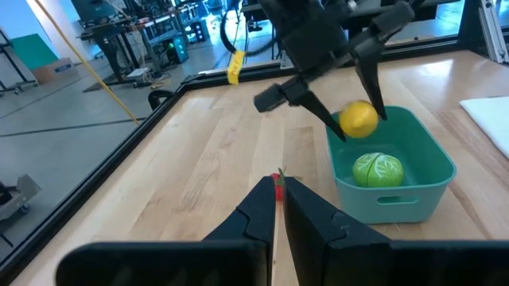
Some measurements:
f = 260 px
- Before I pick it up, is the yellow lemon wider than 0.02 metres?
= Yes.
